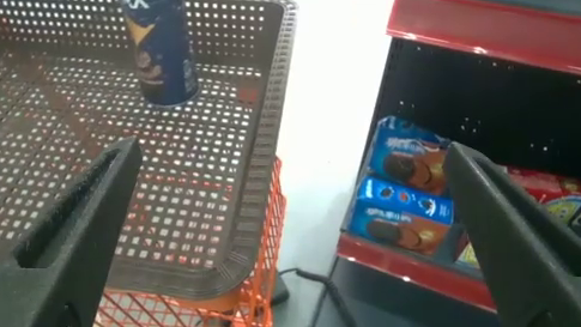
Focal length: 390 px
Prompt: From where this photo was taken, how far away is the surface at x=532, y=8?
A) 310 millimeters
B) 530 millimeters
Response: A) 310 millimeters

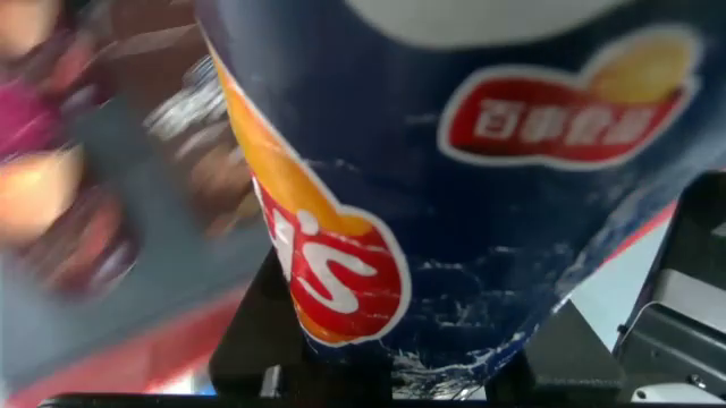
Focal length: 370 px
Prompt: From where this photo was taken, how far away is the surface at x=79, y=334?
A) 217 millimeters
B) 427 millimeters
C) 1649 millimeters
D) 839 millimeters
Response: A) 217 millimeters

